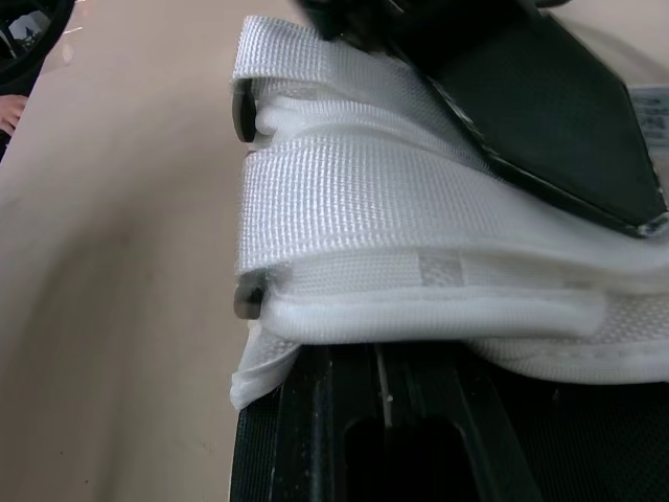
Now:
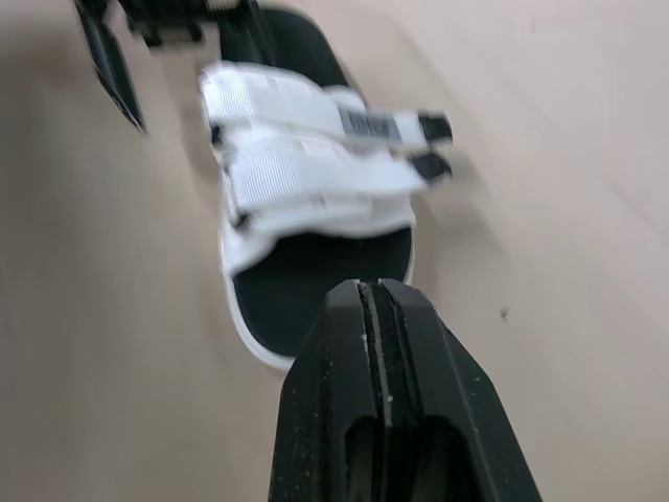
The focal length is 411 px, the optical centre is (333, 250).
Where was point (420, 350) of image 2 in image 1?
on the gripper
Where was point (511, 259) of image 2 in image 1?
out of view
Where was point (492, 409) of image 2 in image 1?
on the gripper
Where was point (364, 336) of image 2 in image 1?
on the gripper
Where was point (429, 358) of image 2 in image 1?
on the gripper
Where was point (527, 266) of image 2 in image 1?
out of view
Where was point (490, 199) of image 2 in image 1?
out of view
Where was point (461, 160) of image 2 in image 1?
out of view
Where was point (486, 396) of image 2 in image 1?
on the gripper
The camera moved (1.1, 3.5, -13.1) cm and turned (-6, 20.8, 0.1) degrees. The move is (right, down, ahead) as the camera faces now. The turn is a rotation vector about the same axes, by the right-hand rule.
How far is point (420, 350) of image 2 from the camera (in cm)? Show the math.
Match in image 1: it moves with the camera, so can't triangulate
Estimated depth: about 6.4 cm
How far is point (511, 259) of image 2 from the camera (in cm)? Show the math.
Match in image 1: out of view, so can't triangulate
Estimated depth: about 21.9 cm
